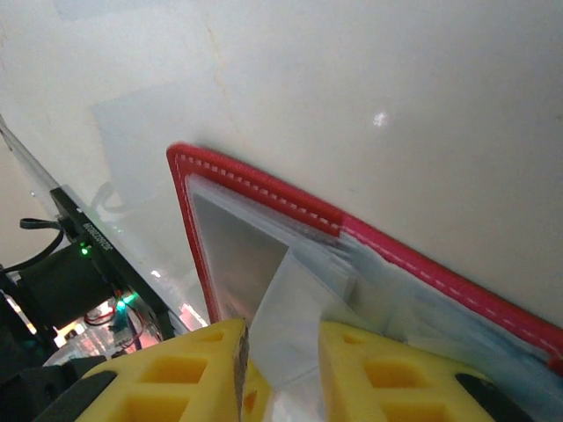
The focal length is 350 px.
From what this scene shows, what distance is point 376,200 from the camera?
6.8cm

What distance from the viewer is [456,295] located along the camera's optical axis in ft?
0.205

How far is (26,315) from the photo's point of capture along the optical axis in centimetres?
26.8

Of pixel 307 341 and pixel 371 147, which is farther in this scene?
pixel 307 341

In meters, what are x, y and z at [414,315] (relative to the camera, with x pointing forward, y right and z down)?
(0.070, 0.027, 0.021)

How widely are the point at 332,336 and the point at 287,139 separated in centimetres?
4.6

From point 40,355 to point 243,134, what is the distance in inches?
11.29

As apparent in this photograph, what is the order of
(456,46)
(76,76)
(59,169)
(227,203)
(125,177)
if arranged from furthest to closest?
(59,169)
(125,177)
(76,76)
(227,203)
(456,46)

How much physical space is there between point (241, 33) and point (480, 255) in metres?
0.063

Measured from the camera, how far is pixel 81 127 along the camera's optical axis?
0.637 ft

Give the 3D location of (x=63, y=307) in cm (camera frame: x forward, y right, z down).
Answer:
(28.2, -17.8, 7.9)

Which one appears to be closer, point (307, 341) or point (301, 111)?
point (301, 111)

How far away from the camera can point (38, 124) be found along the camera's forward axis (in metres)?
0.283

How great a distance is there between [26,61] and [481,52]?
25.6 centimetres

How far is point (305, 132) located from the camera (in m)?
0.073

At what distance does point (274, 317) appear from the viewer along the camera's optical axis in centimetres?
11.0

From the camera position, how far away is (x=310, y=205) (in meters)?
0.079
